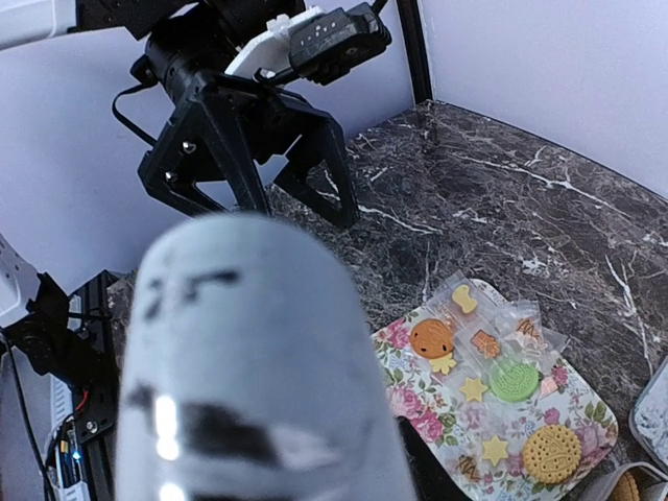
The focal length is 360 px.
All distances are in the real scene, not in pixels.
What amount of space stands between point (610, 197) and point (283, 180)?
420 millimetres

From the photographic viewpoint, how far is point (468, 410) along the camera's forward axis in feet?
0.840

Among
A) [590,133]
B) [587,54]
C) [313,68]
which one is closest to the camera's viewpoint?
[313,68]

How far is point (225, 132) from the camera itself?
0.155 meters

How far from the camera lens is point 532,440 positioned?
0.700 feet

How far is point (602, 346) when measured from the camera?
0.831ft

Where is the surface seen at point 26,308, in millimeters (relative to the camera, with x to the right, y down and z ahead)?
(-296, 57, 267)

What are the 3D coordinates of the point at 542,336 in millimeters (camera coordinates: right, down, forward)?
(184, 72, 258)

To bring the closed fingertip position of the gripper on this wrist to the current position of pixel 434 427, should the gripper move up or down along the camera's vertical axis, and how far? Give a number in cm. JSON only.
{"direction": "down", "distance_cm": 9.0}

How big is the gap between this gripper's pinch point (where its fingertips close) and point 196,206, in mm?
130

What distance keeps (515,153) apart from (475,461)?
1.421 ft

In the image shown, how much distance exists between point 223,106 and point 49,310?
0.312 meters

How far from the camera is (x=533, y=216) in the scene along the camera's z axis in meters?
0.383

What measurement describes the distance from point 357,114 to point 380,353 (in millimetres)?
490

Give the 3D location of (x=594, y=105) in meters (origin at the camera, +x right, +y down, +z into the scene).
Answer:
(0.397, -0.213, 0.392)

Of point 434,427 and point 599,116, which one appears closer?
point 434,427

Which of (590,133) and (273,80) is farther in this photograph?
(590,133)

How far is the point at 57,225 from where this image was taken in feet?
1.546

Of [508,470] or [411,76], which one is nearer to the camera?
[508,470]

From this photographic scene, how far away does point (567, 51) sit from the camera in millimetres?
380

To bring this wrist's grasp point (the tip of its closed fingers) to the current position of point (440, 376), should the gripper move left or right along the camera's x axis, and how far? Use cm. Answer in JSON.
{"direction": "right", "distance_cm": 10.0}

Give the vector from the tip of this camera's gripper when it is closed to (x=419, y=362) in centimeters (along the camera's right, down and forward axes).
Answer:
(8.4, 4.7, 20.7)

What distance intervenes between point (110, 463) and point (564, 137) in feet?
2.538

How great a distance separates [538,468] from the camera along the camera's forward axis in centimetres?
19.7

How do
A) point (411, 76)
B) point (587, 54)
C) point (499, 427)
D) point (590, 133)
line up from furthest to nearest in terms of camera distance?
1. point (411, 76)
2. point (590, 133)
3. point (587, 54)
4. point (499, 427)

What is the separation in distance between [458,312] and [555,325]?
100mm

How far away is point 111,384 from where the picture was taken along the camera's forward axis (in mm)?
362
